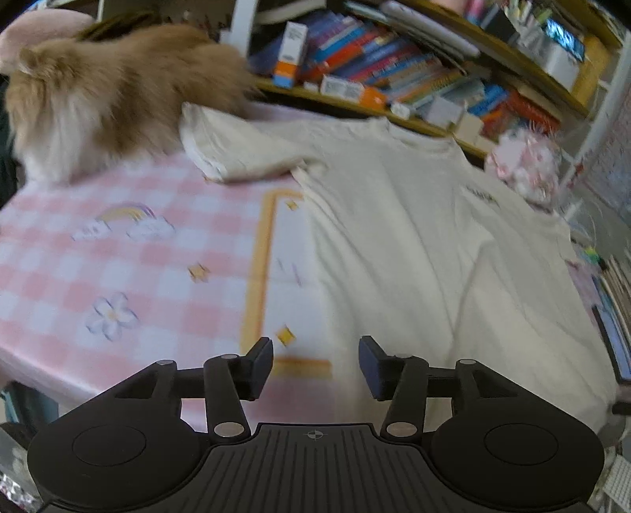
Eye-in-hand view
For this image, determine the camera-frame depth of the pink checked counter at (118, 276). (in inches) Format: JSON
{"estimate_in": 7.5}

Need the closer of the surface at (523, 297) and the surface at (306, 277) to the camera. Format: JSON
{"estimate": "surface at (306, 277)"}

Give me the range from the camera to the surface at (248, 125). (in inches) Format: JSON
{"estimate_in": 14.6}

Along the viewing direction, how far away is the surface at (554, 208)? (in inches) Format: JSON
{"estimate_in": 23.1}

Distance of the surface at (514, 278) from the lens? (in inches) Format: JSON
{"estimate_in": 12.7}

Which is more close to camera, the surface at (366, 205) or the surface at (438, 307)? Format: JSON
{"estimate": "surface at (438, 307)"}

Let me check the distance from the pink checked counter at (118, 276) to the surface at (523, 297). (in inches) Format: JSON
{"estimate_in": 16.7}

